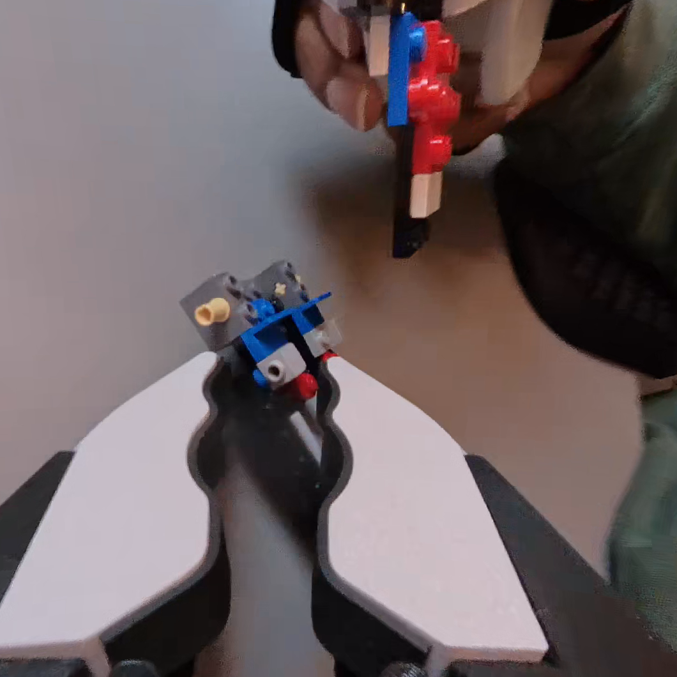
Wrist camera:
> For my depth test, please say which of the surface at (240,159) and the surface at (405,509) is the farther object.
Of the surface at (240,159) and the surface at (405,509), the one farther from the camera is the surface at (240,159).
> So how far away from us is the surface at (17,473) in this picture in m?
Looking through the camera, the surface at (17,473) is about 0.112 m away.
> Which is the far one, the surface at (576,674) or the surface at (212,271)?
Of the surface at (576,674) and the surface at (212,271), the one sitting further away is the surface at (212,271).
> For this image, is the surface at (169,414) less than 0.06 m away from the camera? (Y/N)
N
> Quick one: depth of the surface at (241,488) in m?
From the viewpoint of this photo, the surface at (241,488) is 0.147 m away.
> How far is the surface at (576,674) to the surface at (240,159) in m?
The distance from the surface at (576,674) to the surface at (240,159) is 0.188 m.
